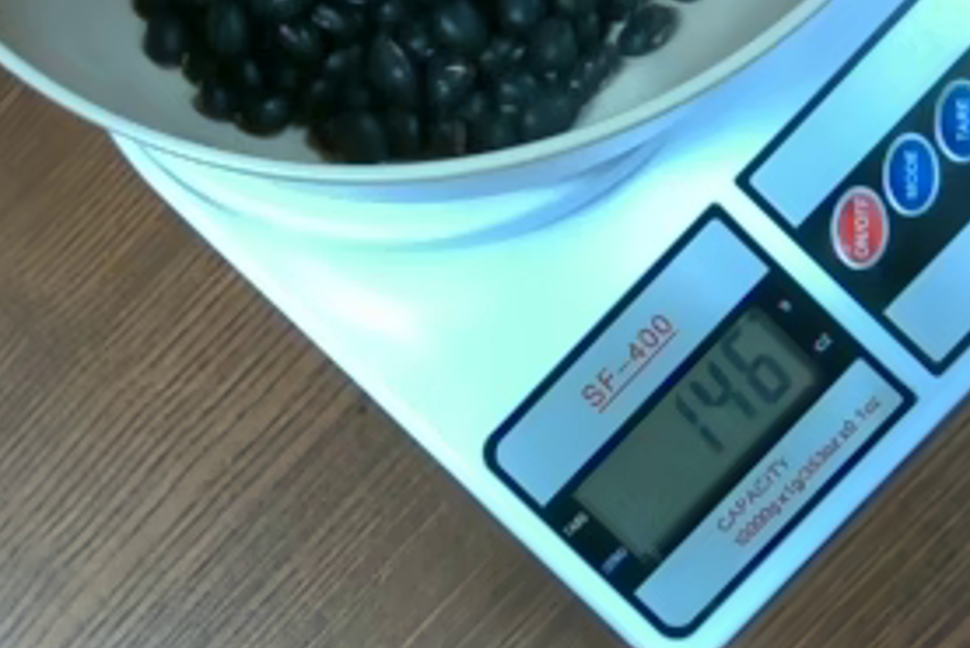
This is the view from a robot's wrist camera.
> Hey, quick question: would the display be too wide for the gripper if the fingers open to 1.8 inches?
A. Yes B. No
B
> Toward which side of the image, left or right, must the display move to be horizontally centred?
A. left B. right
A
